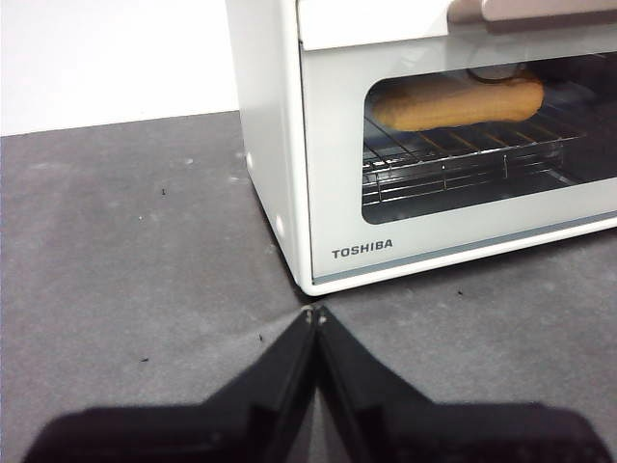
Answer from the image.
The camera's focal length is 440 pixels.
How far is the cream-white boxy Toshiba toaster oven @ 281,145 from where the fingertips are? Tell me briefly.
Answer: The cream-white boxy Toshiba toaster oven @ 281,145 sits 0.141 metres from the gripper's fingertips.
